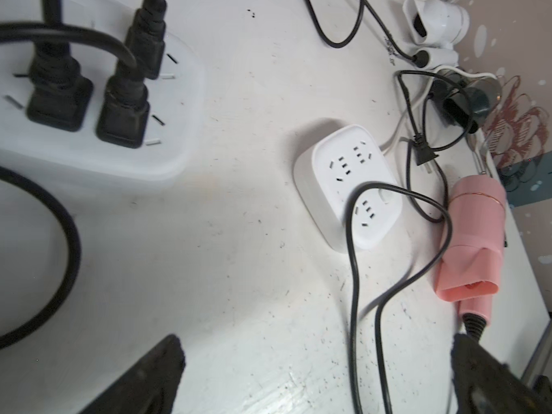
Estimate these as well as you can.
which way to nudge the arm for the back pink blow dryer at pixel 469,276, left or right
Right, as far as I can tell.
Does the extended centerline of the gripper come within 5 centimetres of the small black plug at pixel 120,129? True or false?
False.
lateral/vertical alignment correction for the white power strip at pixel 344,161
Correction is 2.6 centimetres to the right and 0.3 centimetres up.
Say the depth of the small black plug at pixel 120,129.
That's 13.0 centimetres.
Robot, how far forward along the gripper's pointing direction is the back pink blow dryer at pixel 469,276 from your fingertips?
Still 15.7 centimetres.
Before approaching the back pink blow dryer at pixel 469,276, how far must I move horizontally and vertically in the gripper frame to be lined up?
The in-plane displacement from the gripper axis to the back pink blow dryer at pixel 469,276 amounts to 16.2 centimetres to the right and 11.5 centimetres down.
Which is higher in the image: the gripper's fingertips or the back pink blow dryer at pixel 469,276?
The back pink blow dryer at pixel 469,276 is higher in the image.
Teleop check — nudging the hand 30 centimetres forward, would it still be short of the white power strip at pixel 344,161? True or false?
False.
